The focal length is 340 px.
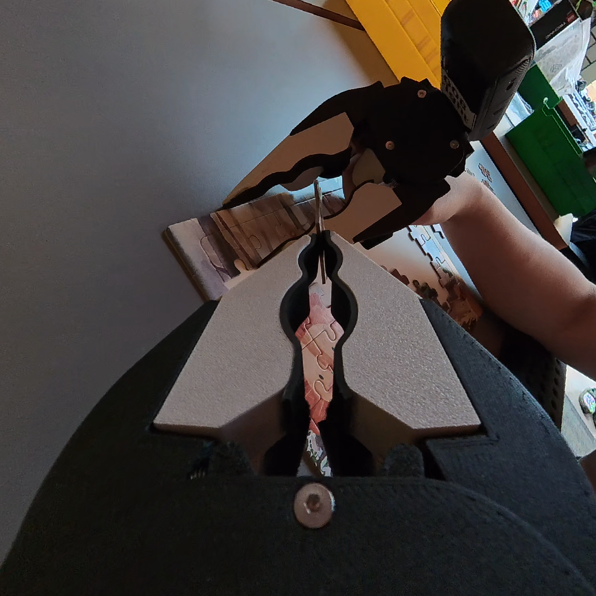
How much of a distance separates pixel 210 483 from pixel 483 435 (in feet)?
0.158

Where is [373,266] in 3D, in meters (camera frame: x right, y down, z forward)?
(0.024, -0.011, 0.108)

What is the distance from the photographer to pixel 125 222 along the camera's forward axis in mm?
190

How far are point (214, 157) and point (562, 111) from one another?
201.7 centimetres

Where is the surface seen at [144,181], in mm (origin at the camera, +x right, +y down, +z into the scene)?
(-90, -71, 205)

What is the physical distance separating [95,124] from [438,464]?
0.237m

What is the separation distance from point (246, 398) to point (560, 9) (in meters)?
1.477

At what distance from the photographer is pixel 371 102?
8.53 inches

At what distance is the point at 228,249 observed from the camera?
0.223 meters

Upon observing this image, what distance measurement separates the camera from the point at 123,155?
0.666 ft

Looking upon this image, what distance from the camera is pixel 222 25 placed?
304 millimetres

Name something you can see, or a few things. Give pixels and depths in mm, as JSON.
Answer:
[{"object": "green bin", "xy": [552, 160], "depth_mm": 770}]

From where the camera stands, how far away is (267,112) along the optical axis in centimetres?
29.8

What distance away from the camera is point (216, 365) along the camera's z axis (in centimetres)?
8.0

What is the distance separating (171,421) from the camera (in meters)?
0.071
